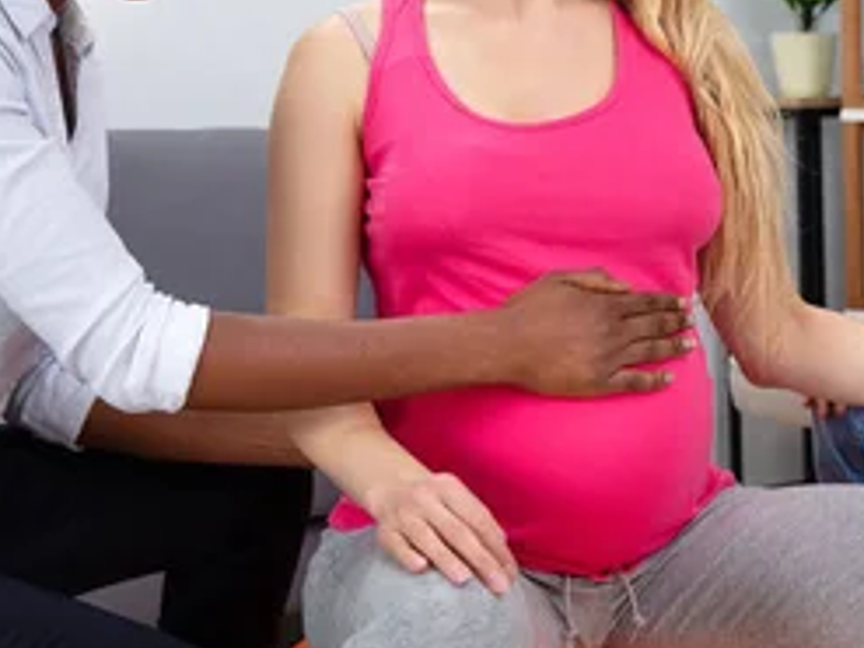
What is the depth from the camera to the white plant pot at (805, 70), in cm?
403.1
